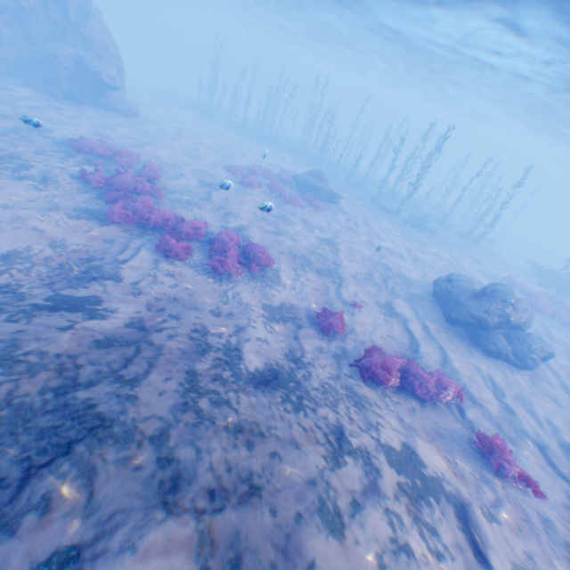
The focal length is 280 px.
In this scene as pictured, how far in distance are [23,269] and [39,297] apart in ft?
5.40

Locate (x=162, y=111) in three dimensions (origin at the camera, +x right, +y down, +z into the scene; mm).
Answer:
(-12454, -17617, 28984)

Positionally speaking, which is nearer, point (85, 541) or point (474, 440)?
point (85, 541)

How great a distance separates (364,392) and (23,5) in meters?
31.0

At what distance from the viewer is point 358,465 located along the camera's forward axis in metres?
4.53

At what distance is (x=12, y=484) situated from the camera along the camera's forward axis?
2.78 metres

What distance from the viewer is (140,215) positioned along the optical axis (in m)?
10.7

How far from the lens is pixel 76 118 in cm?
1812

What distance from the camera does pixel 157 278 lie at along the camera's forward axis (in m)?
8.59

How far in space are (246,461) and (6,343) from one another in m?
4.00

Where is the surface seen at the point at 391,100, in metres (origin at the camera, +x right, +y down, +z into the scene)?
(25.67, -44.58, 68.75)

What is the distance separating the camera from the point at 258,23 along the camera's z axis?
44562 millimetres

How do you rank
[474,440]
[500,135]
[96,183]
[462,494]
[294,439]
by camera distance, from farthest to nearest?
1. [500,135]
2. [96,183]
3. [474,440]
4. [462,494]
5. [294,439]

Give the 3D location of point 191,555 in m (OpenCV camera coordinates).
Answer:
(-0.89, 2.60, 2.74)

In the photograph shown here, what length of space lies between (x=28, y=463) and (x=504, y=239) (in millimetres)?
48943

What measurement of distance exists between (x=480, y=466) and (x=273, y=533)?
576 cm

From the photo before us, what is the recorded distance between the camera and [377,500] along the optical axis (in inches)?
164

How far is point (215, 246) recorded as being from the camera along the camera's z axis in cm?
1057

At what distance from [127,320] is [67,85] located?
23125 mm

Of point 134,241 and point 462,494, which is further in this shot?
point 134,241

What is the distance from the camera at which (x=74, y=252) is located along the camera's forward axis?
830 centimetres

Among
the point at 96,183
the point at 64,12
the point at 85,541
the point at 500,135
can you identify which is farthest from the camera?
the point at 500,135

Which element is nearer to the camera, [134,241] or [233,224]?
[134,241]
